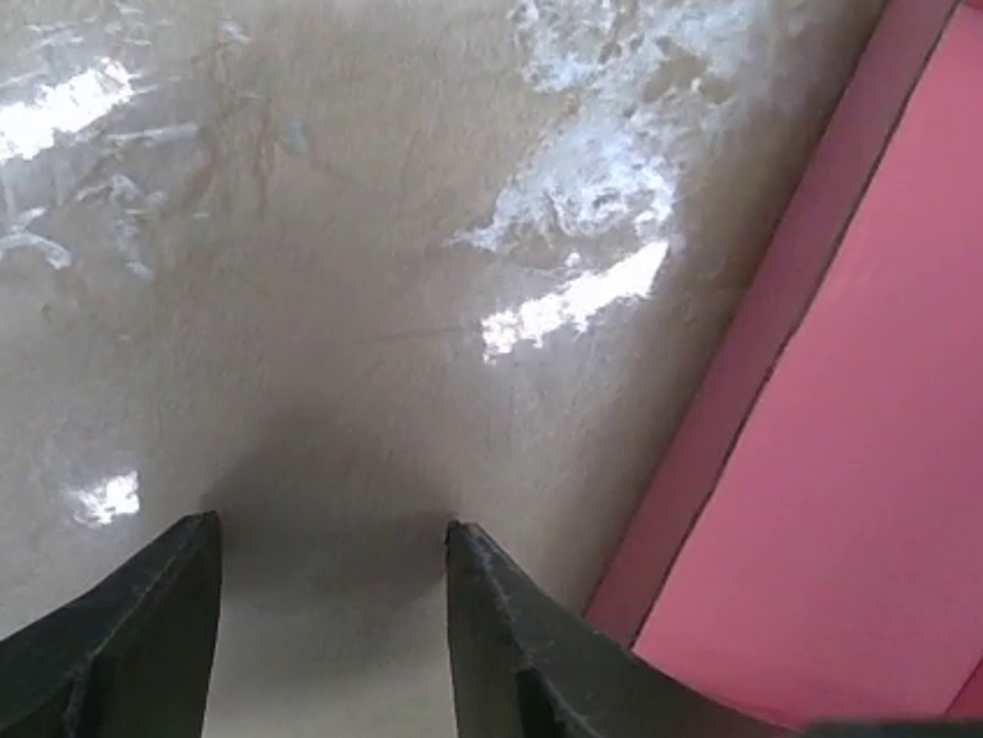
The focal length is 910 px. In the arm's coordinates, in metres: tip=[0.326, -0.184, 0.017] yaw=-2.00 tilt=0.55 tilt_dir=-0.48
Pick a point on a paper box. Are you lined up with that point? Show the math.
Paper box: at (923, 428)
Spot straight below the gripper: (331, 525)
Gap right in the picture ≈ 0.100 m
Gap up in the picture ≈ 0.016 m
Picture right, in the arm's axes = (cos(yaw), sin(yaw)) = (cos(-2.00), sin(-2.00)) = (-0.416, -0.909)
Picture up, in the arm's axes = (-sin(yaw), cos(yaw)) = (0.909, -0.416)
Move = gap right * picture right + gap up * picture up = 0.100 * (-0.416, -0.909) + 0.016 * (0.909, -0.416) = (-0.027, -0.098) m
Goal = tip + move = (0.326, -0.184) + (-0.027, -0.098) = (0.299, -0.282) m
Length of the move = sqrt((-0.027)^2 + (-0.098)^2) = 0.102 m
Lined up (within 0.02 m)? 0.102 >= 0.02, so no
